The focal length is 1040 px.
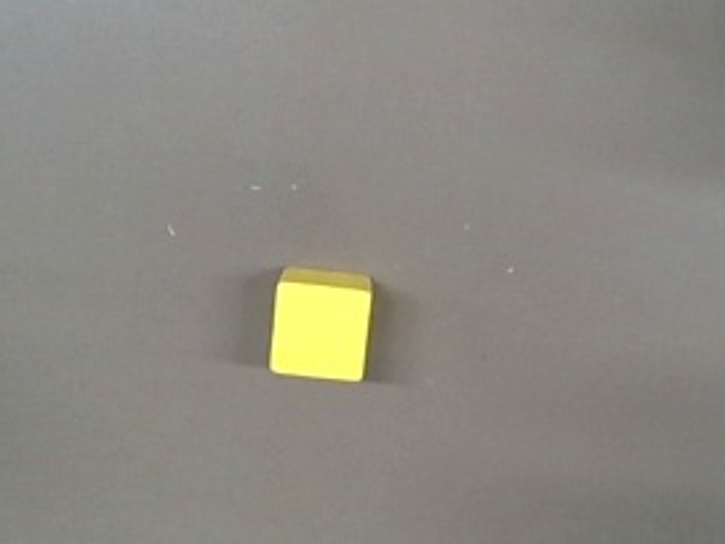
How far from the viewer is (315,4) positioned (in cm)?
56.2

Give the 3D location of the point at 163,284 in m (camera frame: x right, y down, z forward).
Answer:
(-0.113, 0.007, 0.591)

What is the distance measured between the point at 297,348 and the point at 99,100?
0.18m

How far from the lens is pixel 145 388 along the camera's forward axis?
602mm

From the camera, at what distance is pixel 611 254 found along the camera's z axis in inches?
22.88

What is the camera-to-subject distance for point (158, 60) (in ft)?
1.87

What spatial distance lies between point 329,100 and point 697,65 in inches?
8.01

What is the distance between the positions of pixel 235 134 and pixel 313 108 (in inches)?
1.80

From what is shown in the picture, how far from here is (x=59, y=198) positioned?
584 millimetres

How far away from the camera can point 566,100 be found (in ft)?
1.86

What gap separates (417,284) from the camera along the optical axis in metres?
0.59

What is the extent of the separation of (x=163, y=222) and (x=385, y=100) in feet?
0.47

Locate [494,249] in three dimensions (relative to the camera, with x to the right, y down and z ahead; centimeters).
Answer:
(7.4, -1.3, 58.3)

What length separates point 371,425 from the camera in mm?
602

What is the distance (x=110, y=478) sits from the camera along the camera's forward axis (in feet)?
2.01

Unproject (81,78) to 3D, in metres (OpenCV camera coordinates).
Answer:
(-0.156, -0.107, 0.572)

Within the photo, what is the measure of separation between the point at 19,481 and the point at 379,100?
308mm

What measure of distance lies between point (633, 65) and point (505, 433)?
22.1cm

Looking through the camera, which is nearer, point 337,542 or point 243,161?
point 243,161
